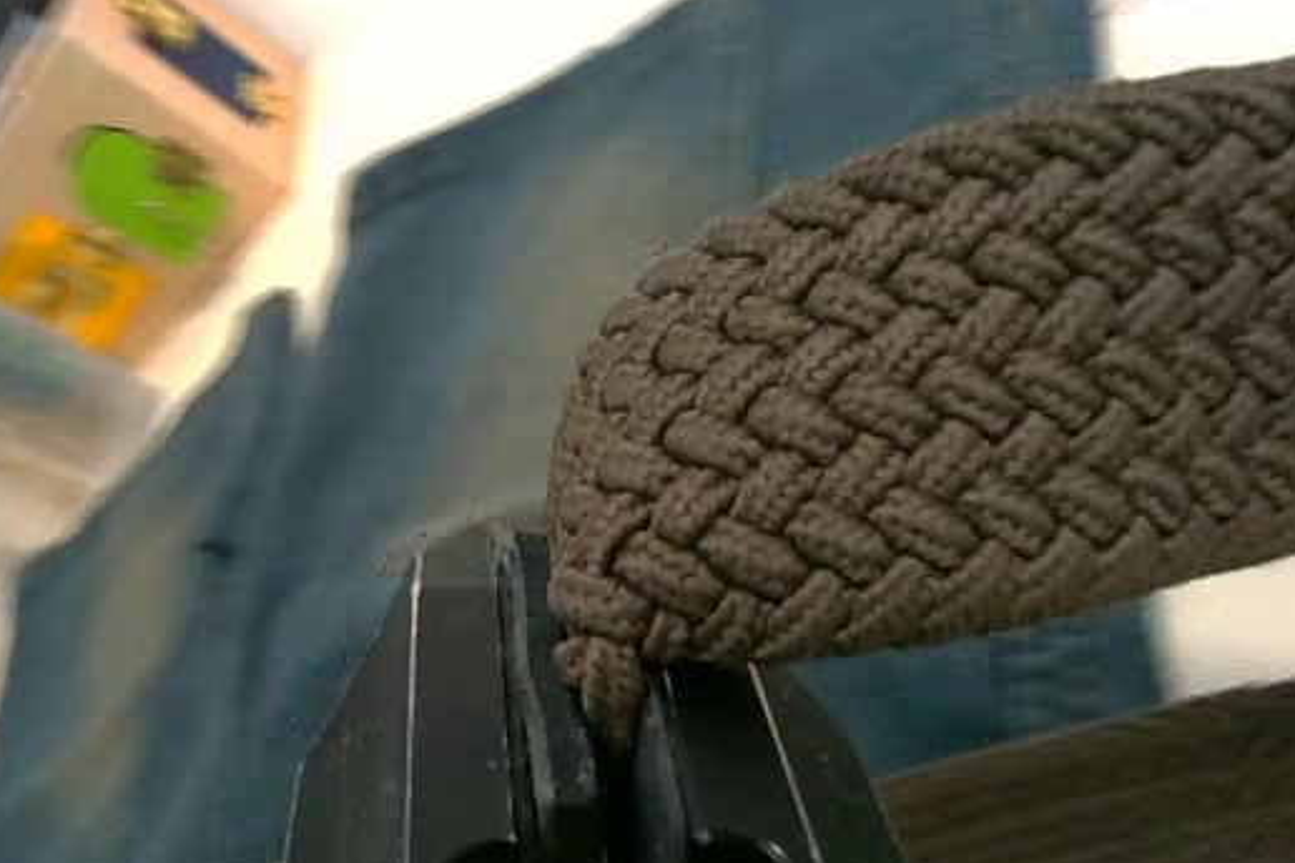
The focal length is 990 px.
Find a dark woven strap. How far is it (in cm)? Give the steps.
Location: (985, 385)
Edge pixels: (876, 153), (1009, 626)
Size in the image = √((1009 − 876)² + (626 − 153)²) = 491 px
True size ≈ 3.4 cm
Distance = focal length × true size / size in the image = 990 × 3.4 / 491 = 6.9 cm
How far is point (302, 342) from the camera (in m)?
0.420
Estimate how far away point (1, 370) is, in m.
0.516
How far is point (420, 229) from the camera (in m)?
0.390
